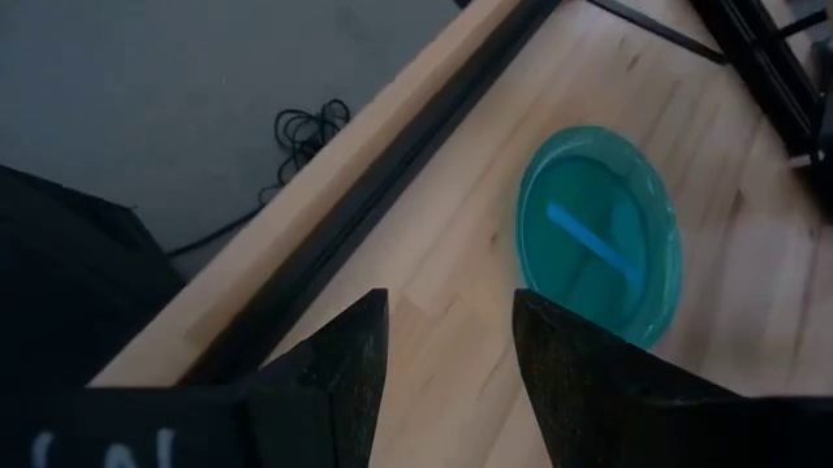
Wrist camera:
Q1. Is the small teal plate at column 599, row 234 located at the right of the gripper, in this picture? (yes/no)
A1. yes

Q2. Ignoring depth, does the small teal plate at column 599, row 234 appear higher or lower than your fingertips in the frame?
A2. higher

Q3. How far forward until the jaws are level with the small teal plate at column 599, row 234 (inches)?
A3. 7.0 inches

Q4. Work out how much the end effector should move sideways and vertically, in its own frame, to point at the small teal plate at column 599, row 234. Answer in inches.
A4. right 4.5 inches / down 1.6 inches

